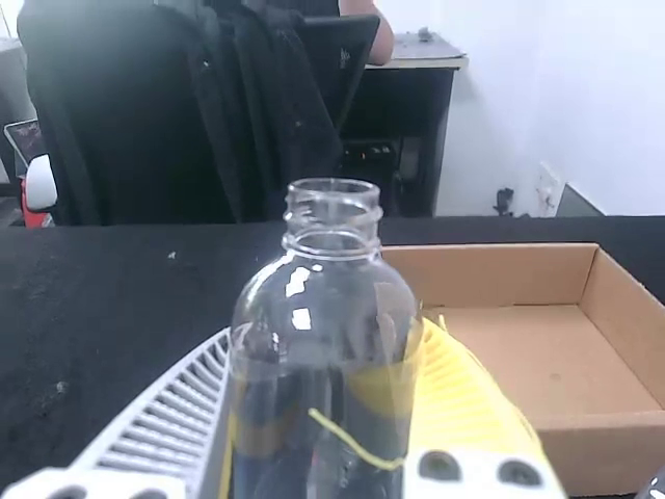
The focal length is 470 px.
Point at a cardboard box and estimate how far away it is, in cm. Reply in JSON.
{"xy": [594, 358], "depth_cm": 39.5}
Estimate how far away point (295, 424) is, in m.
0.090
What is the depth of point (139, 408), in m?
0.090
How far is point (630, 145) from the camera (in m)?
1.157
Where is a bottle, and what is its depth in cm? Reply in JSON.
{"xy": [326, 327], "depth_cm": 9.0}
